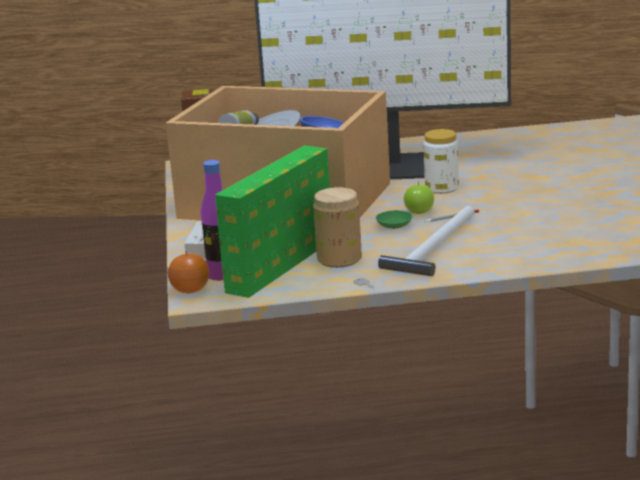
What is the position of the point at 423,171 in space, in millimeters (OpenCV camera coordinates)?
(241, -159, 2964)

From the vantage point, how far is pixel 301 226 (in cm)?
250.8

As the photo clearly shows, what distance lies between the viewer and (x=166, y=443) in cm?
375.4

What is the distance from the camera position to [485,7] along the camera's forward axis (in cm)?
287.2

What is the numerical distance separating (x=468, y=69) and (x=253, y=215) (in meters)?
0.814

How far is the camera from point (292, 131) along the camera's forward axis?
8.618 feet

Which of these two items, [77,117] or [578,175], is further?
[77,117]

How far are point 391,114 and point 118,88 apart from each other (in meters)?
2.619

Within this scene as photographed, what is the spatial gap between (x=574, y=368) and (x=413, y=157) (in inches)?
50.14

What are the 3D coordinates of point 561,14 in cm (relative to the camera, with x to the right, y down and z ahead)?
(95.5, -89.2, 503.5)

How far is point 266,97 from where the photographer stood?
293.9 cm

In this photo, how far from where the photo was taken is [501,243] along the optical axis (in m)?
2.553

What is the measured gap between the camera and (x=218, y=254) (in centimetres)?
244.7

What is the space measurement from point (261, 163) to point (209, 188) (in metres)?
0.286

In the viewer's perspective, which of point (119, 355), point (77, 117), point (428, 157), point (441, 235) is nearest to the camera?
point (441, 235)

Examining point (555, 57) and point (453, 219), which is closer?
point (453, 219)

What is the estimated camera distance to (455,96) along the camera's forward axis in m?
2.953
